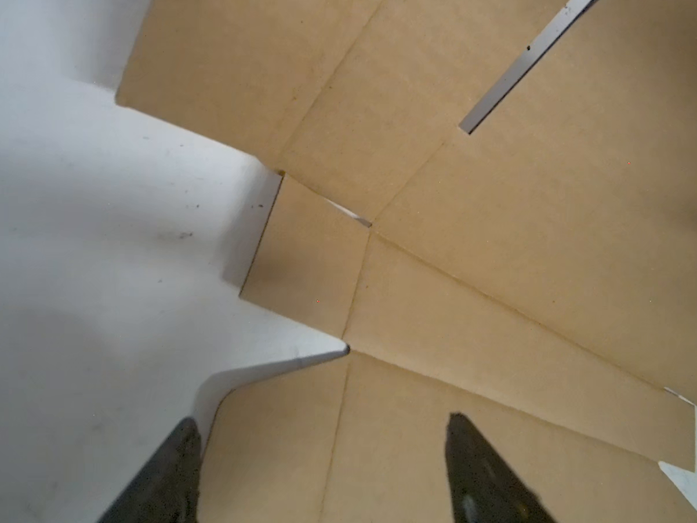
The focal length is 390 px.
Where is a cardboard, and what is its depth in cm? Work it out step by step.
Position in the image: (307, 264)
Edge pixels: (289, 317), (332, 204)
Size in the image = sqrt((332 - 289)**2 + (317 - 204)**2) = 121 px
True size ~ 4.6 cm
Distance from the camera = focal length * true size / size in the image = 390 * 4.6 / 121 = 14.8 cm
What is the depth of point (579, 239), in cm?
17.9
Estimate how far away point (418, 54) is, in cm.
12.3
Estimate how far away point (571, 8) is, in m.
0.118
